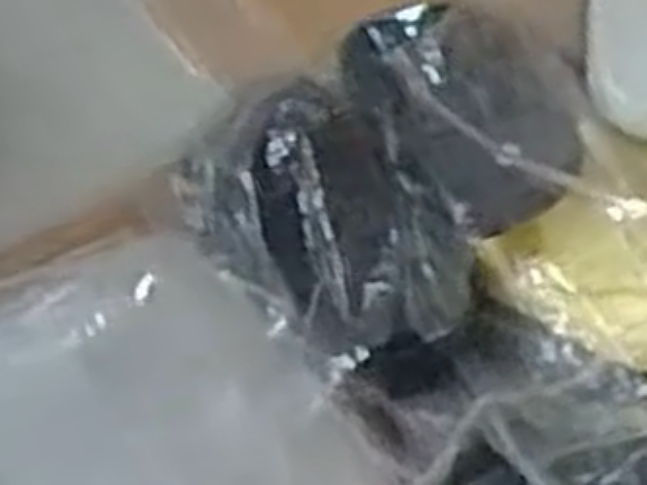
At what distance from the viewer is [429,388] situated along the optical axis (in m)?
0.761

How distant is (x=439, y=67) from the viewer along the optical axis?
0.821 metres

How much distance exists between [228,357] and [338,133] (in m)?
0.132

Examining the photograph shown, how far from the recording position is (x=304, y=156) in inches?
30.90

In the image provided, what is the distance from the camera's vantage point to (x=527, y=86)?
747mm

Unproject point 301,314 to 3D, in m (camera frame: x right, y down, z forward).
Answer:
(-0.011, 0.038, 0.797)

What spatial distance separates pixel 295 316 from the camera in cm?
79.7

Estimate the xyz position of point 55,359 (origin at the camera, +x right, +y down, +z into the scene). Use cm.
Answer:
(-14.6, 6.3, 84.3)

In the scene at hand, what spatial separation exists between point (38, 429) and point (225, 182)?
0.537ft

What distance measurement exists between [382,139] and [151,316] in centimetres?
16.5

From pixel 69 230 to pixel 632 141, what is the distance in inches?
13.39

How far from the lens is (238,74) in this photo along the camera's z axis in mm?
979

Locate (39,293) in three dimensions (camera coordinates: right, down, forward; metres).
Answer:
(-0.160, 0.028, 0.872)

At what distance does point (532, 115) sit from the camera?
29.30 inches

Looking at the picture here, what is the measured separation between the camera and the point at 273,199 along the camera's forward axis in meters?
0.817

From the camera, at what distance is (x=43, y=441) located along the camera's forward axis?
0.805 metres
